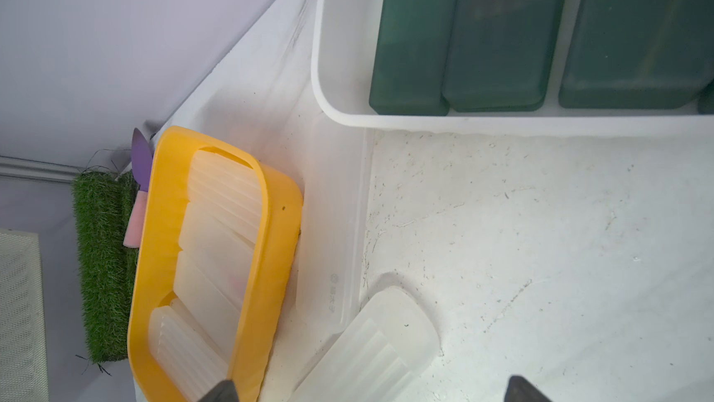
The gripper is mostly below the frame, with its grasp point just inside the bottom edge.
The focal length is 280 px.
the yellow tray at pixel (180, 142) in-plane TCP correction = left: 25.9 centimetres, up: 2.3 centimetres
the yellow tray approach-axis distance ahead of gripper = 32.9 centimetres
